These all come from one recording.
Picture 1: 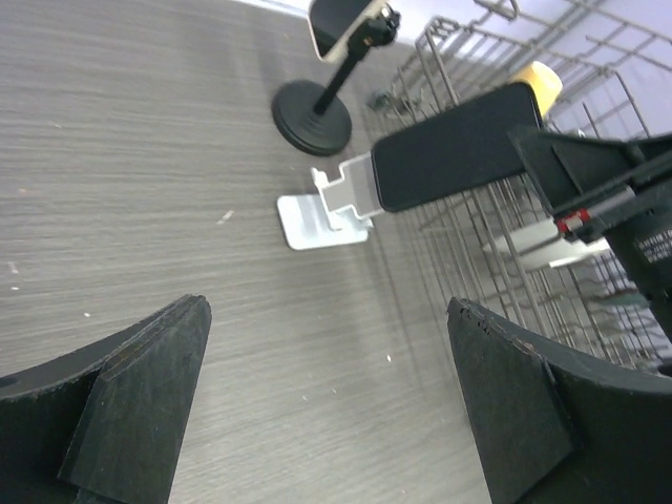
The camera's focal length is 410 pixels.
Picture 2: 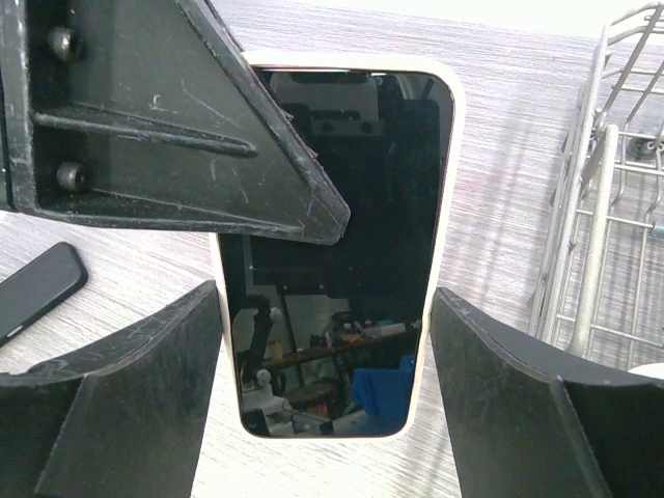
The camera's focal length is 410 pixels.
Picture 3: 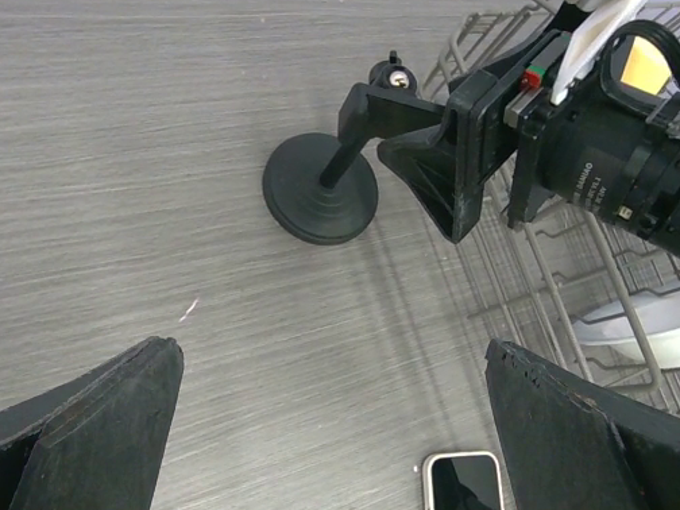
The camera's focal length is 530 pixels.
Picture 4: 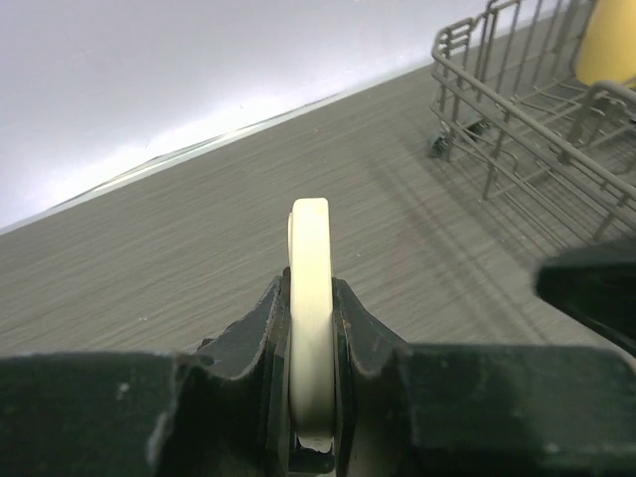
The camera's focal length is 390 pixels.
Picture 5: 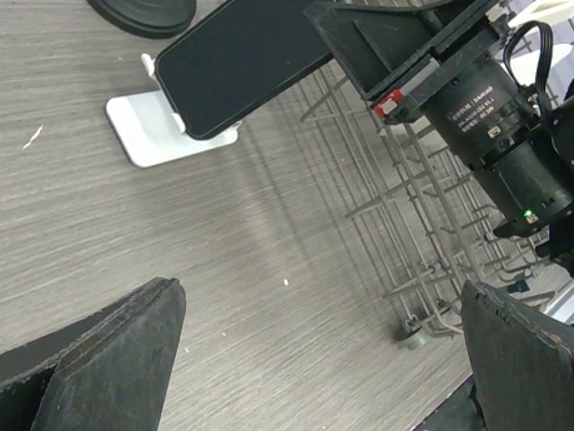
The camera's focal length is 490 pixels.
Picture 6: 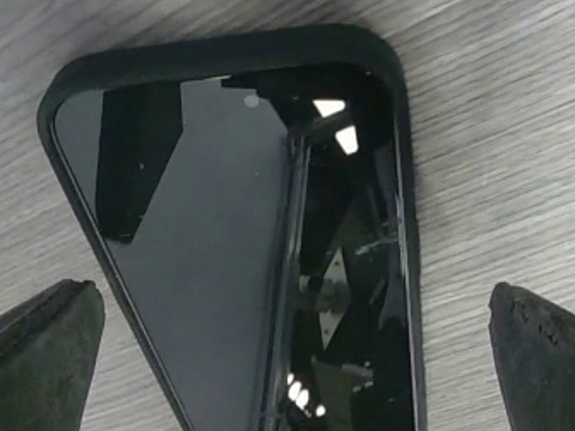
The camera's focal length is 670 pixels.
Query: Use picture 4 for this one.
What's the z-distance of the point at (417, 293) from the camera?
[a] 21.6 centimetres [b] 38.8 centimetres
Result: [b] 38.8 centimetres
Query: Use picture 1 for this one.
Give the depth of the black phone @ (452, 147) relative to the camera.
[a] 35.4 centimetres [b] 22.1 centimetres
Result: [a] 35.4 centimetres
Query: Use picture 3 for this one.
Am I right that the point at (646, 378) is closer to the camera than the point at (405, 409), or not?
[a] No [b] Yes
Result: [a] No
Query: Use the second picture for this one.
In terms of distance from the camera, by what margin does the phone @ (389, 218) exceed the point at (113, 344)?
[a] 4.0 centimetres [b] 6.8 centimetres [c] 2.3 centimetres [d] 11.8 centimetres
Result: [a] 4.0 centimetres
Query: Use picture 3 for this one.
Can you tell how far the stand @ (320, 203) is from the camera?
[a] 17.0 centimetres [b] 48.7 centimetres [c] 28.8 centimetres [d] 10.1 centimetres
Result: [b] 48.7 centimetres
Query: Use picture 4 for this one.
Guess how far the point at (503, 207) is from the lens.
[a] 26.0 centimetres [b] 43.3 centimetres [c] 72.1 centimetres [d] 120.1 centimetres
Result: [b] 43.3 centimetres
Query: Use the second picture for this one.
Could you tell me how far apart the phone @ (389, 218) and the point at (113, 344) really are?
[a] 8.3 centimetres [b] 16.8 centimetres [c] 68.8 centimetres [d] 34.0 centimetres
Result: [a] 8.3 centimetres
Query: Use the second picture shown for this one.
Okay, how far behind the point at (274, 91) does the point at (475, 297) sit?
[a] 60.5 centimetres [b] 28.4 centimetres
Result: [b] 28.4 centimetres
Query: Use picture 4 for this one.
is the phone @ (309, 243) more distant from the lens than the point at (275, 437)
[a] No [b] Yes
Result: [b] Yes
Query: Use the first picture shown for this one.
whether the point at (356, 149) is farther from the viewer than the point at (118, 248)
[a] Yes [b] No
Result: [a] Yes
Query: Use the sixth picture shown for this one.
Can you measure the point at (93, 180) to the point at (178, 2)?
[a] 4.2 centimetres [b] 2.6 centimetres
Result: [a] 4.2 centimetres
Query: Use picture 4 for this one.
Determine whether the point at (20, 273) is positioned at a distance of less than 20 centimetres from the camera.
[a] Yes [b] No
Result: [b] No
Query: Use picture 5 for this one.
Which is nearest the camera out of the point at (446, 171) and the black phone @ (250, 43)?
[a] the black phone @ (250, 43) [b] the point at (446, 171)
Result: [a] the black phone @ (250, 43)
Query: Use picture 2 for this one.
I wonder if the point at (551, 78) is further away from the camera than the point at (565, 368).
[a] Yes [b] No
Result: [a] Yes
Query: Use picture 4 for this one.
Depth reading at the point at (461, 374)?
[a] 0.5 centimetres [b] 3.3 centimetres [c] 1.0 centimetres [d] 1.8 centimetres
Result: [b] 3.3 centimetres
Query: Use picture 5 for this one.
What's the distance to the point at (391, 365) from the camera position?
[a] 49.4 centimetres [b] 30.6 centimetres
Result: [a] 49.4 centimetres
